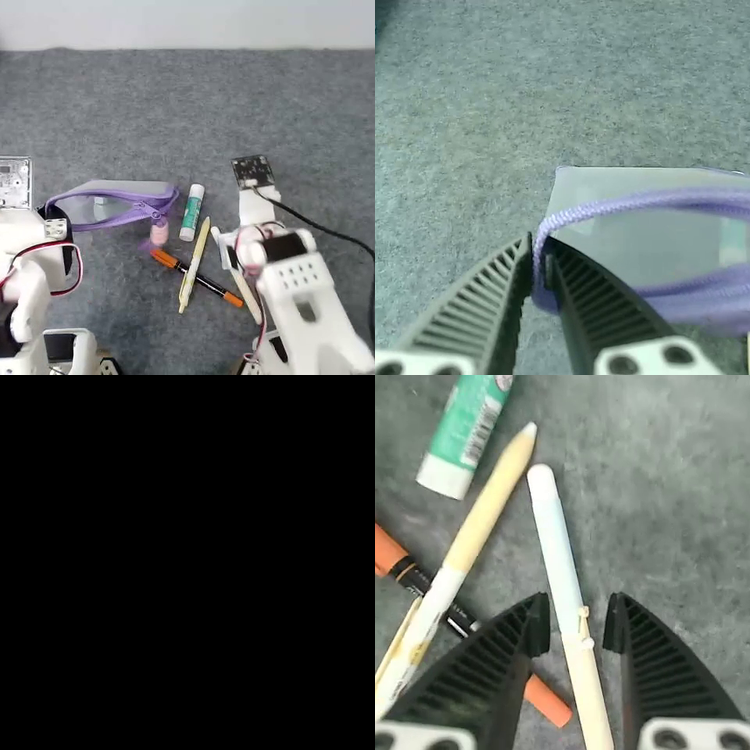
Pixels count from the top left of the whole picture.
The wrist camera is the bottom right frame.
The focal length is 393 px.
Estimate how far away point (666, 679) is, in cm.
9.2
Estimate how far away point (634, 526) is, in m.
0.167
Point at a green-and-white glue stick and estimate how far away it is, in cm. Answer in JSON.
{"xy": [474, 414], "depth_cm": 15.1}
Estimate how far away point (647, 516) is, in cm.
16.7
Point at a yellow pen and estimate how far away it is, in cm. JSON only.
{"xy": [474, 537], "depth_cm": 15.8}
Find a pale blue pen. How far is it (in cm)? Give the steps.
Location: (559, 559)
Edges: (556, 612), (584, 605)
Apparent span = √((584 - 556)² + (612 - 605)²) = 29 px
Actual span ≈ 1.2 cm
Distance from the camera = focal length × actual span / apparent span = 393 × 1.2 / 29 = 16.3 cm
